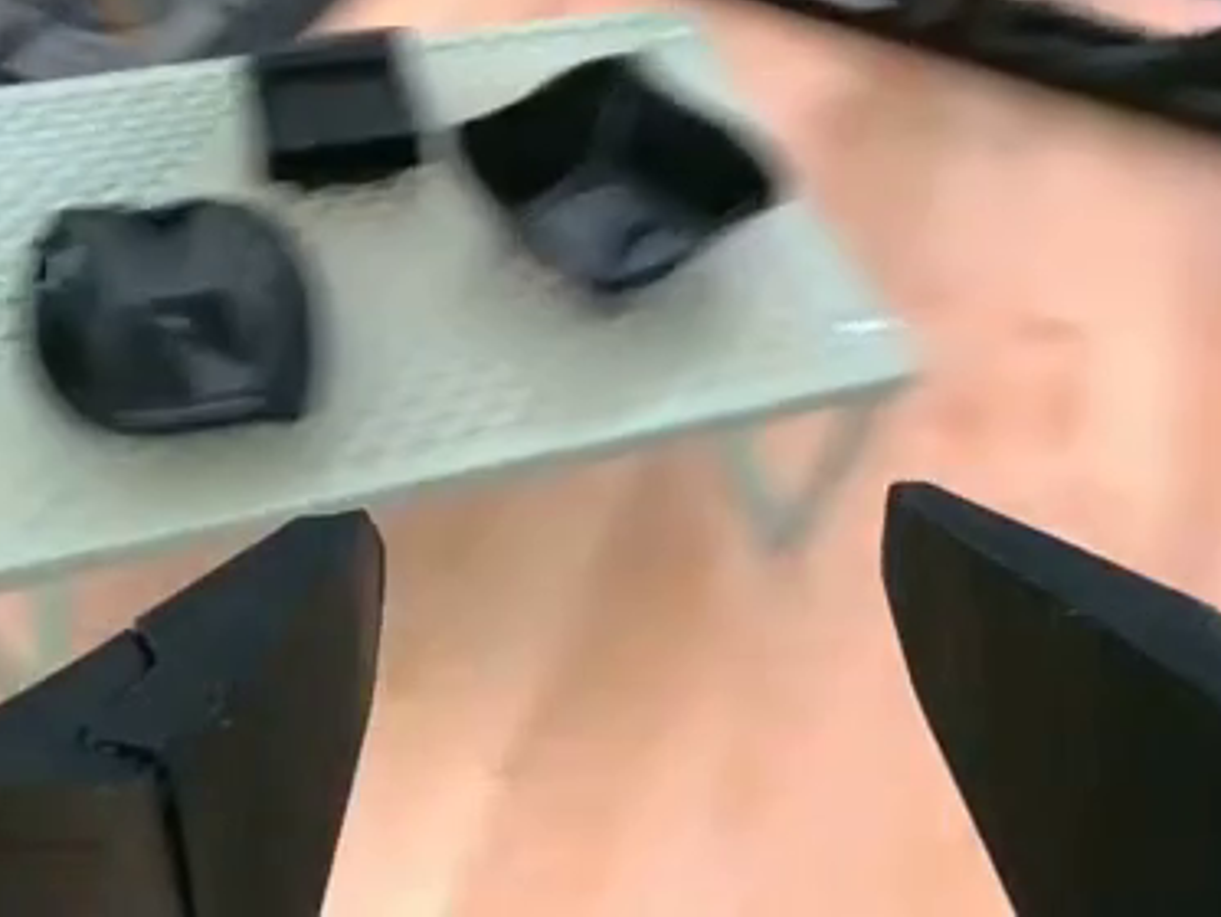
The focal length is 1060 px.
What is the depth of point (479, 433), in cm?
32.8
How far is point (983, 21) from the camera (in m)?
0.706
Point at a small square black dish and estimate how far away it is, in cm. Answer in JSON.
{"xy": [332, 93], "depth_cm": 38.3}
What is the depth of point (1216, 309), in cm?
58.3
